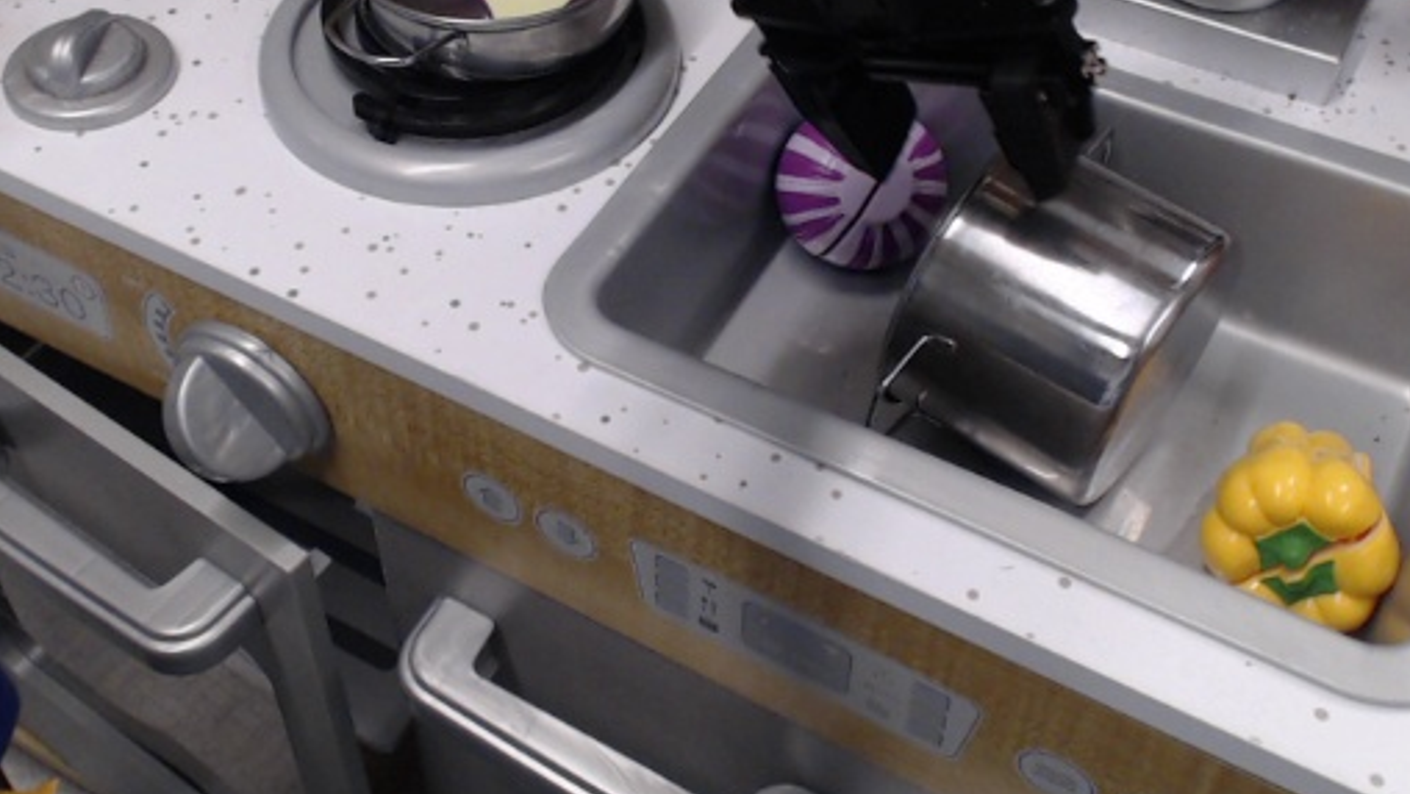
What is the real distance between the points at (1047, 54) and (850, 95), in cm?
6.8
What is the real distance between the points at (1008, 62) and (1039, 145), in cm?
2.4
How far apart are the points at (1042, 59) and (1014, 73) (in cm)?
0.7
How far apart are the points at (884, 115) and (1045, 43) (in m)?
0.08
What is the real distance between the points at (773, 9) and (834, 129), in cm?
4.1
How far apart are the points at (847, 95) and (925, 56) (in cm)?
3.5
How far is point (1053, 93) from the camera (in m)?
0.42
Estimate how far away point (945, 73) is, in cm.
43.9
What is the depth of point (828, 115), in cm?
46.7
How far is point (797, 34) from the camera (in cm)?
45.8
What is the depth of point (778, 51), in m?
0.46
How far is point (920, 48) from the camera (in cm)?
44.2
